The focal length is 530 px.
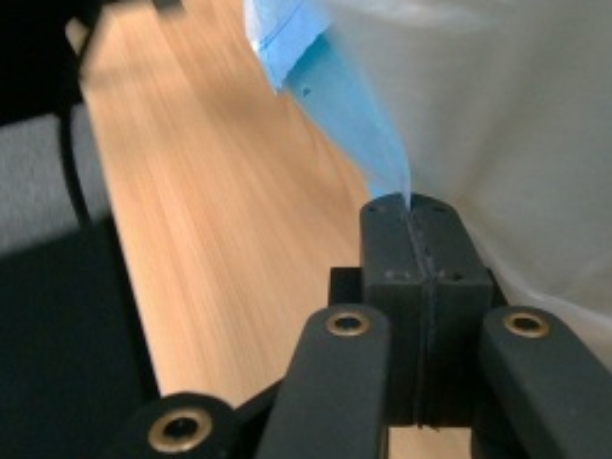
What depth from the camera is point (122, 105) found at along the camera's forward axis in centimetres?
33.4

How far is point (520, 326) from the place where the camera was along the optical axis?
0.07 meters

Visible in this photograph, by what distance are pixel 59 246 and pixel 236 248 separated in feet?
0.47

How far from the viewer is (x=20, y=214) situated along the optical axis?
4.631 ft

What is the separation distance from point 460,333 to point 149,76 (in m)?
0.33

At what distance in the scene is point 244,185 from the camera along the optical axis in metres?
0.26

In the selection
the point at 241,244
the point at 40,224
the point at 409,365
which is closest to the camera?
the point at 409,365

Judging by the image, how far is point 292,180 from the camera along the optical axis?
0.26 meters

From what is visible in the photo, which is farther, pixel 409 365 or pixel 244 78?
pixel 244 78

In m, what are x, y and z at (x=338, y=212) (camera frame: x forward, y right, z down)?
(0.240, 0.015, -0.008)

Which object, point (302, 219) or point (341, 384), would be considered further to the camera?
point (302, 219)

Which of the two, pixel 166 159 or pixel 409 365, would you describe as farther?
pixel 166 159

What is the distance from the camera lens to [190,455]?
0.05 metres

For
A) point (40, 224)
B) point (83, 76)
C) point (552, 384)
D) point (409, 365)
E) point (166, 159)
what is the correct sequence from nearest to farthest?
point (552, 384), point (409, 365), point (166, 159), point (83, 76), point (40, 224)

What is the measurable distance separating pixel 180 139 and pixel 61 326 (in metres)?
0.11

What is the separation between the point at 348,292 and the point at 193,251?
160 millimetres

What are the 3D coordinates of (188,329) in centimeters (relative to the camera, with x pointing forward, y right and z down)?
(21.1, -4.5, 3.8)

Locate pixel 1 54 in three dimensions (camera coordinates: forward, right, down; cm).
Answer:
(119.2, -65.5, -38.0)

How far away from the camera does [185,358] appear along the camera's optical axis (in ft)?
0.67

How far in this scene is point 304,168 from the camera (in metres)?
0.27

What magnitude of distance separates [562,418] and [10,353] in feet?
0.94

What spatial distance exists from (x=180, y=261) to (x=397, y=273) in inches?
6.69

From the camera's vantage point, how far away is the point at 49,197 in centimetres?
143.9
